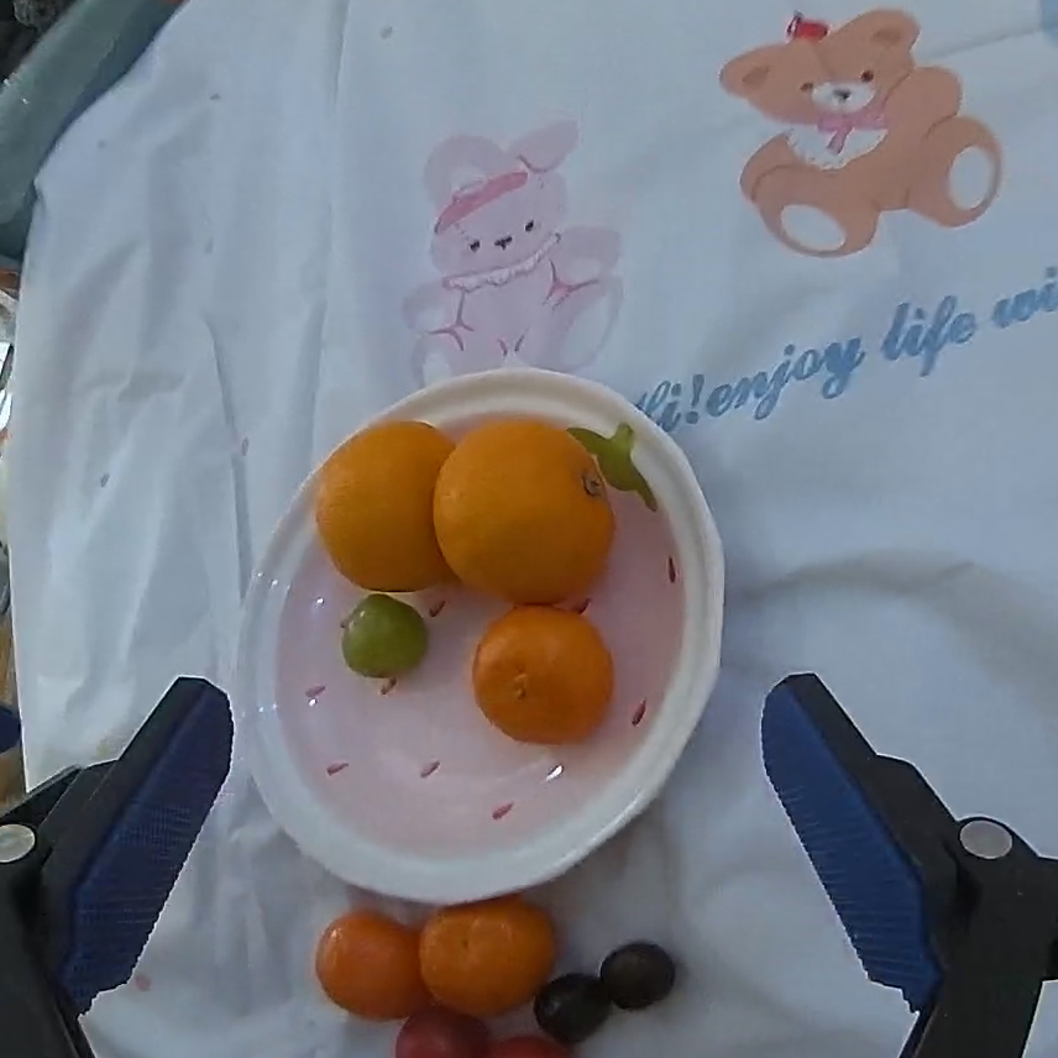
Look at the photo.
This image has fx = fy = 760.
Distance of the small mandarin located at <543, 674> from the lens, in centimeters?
22.7 centimeters

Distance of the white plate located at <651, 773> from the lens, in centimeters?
20.5 centimeters

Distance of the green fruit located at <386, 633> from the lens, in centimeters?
27.7 centimeters

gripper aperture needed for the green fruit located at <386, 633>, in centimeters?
3.2 centimeters

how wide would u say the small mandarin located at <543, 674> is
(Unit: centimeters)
4.5 centimeters

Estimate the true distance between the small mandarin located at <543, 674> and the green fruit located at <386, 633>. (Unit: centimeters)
7.5 centimeters

